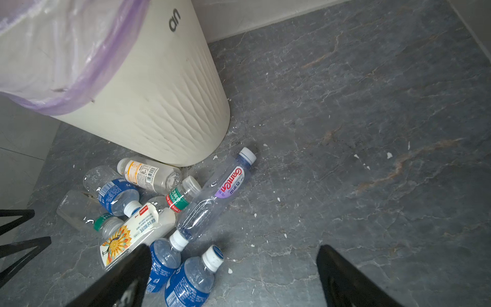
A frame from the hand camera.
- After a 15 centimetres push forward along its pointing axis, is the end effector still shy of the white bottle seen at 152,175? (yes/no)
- Yes
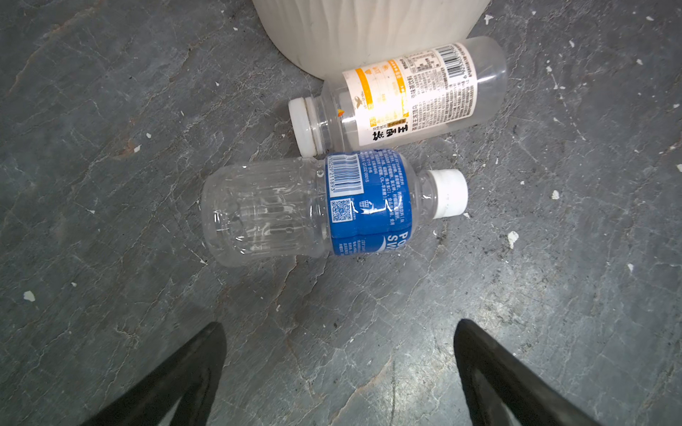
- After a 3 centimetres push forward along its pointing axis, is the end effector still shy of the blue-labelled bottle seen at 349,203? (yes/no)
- Yes
